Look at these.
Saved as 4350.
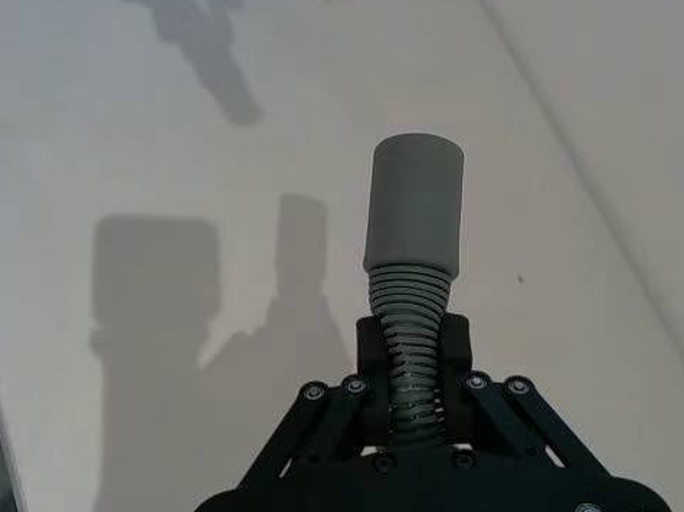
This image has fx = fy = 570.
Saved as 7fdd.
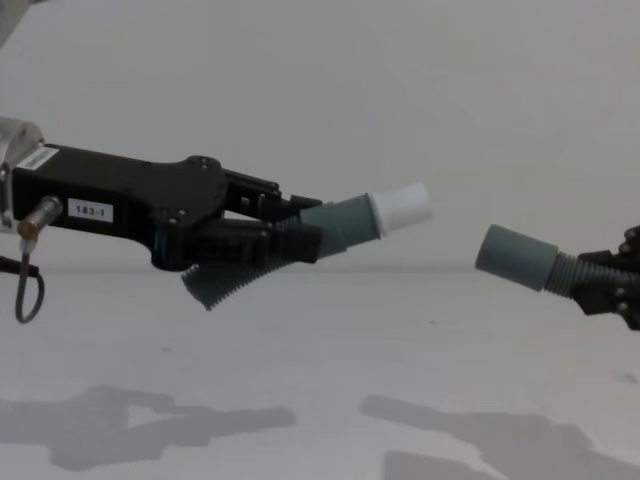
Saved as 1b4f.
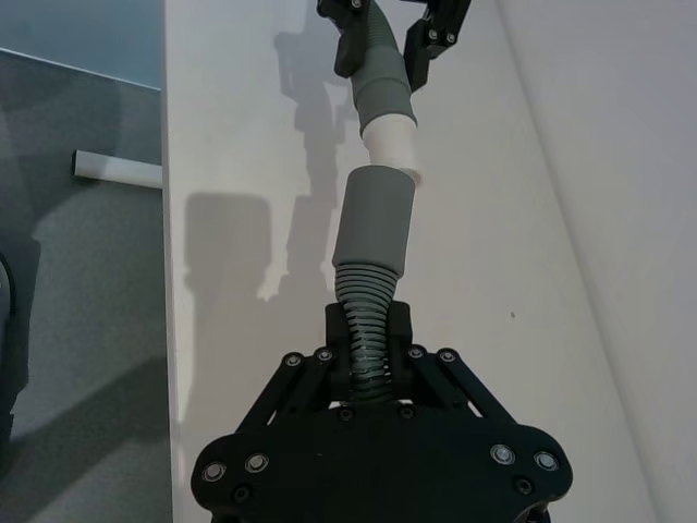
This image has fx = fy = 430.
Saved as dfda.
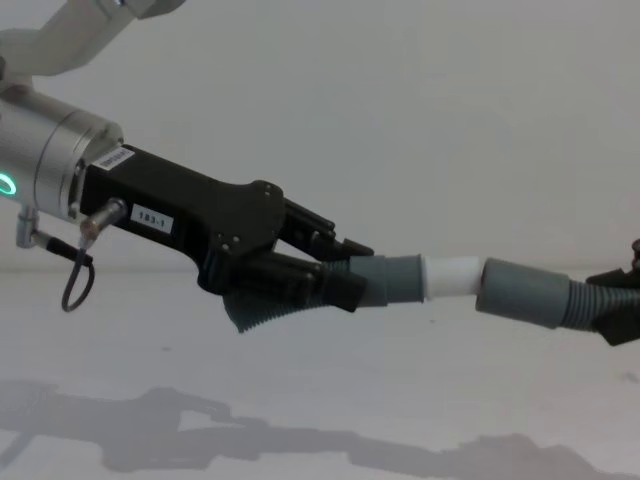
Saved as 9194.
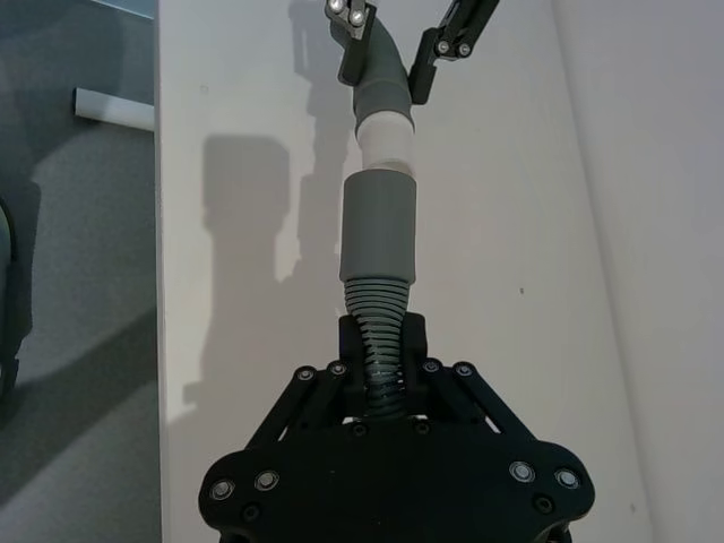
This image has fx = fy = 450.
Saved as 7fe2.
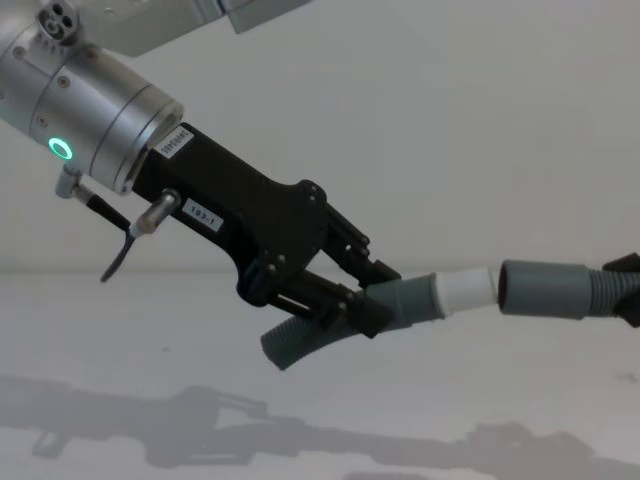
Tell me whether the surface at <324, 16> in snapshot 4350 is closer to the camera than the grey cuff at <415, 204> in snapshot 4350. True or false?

false

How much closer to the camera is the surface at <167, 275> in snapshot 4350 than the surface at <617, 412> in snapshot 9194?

16.1 cm

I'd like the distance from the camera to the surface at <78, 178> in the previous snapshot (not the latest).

90.1 cm

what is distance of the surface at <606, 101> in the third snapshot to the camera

52.6 cm

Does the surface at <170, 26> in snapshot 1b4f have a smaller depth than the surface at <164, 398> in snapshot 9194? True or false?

false

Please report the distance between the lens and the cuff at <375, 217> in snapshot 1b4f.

17.5 cm

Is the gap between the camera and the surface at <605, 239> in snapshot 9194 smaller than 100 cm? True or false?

true

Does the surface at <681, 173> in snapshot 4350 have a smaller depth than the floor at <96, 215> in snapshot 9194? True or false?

true

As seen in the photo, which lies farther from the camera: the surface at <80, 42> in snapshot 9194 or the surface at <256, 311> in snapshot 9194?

the surface at <80, 42> in snapshot 9194

